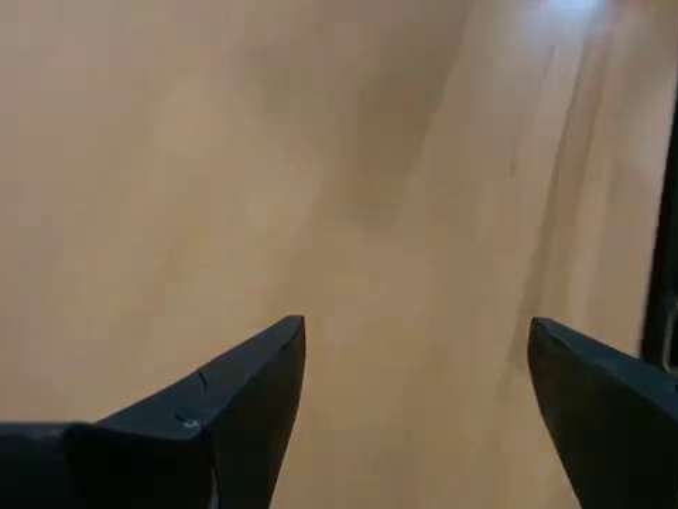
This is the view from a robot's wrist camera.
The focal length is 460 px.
[request] i need the depth for the point at (141,413)
a) 10cm b) 6cm
[reply] b
[request] i need the depth for the point at (120,41)
a) 40cm b) 26cm c) 101cm d) 64cm
[reply] b
[request] i need the depth for the point at (591,105)
a) 16cm b) 34cm c) 70cm d) 8cm
[reply] b
[request] i need the depth for the point at (26,379)
a) 13cm b) 21cm
[reply] b
